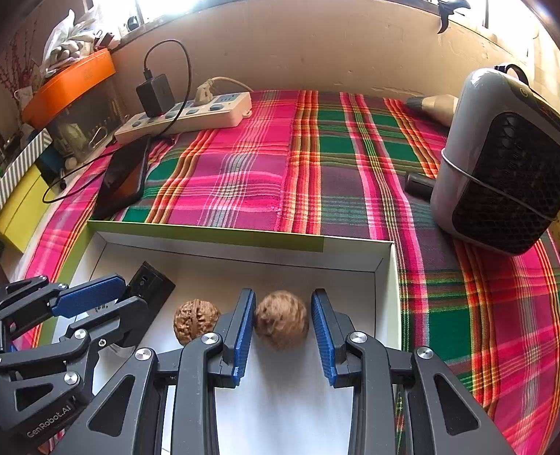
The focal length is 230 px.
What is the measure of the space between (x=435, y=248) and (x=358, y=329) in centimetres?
8.8

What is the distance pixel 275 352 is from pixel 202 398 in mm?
70

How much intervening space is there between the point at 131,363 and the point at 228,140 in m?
0.25

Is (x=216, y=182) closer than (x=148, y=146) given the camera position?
Yes

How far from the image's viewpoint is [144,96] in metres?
0.27

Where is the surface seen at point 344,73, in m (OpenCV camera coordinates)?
(0.115, -0.282, 0.327)

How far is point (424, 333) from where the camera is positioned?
0.11m

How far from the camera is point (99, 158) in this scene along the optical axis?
0.32 meters

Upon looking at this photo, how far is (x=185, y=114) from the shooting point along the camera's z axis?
276 mm

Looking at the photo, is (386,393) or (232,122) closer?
(386,393)

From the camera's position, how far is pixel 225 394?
98mm

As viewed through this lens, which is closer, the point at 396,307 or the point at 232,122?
the point at 396,307

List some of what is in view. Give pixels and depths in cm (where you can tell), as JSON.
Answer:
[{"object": "small dark cylinder", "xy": [418, 185], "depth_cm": 17.2}, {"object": "grey heater", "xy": [502, 161]}, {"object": "walnut", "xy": [282, 319], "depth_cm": 9.8}]

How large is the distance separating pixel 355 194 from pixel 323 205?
0.101 feet

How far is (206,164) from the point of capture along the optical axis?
22.2 cm

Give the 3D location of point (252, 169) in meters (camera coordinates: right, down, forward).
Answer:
(-0.026, -0.054, 0.206)

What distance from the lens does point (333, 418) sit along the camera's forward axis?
3.33 inches

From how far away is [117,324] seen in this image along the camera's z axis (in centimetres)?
9.0
